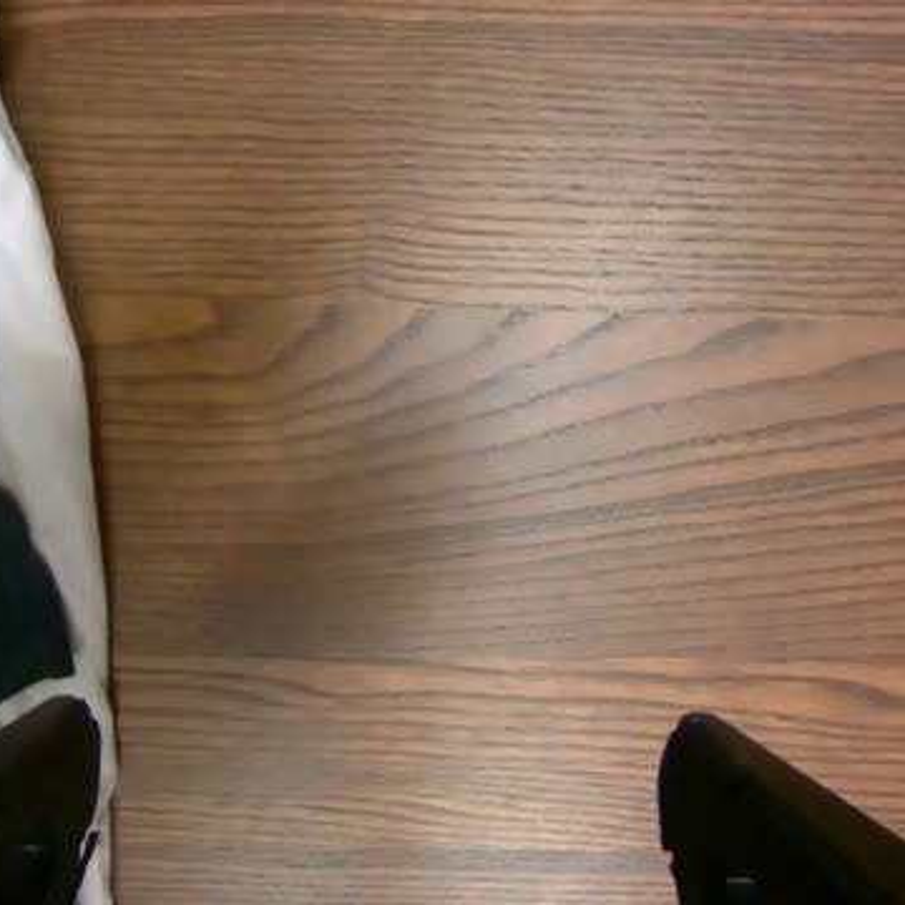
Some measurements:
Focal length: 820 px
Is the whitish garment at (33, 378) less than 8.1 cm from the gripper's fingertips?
no
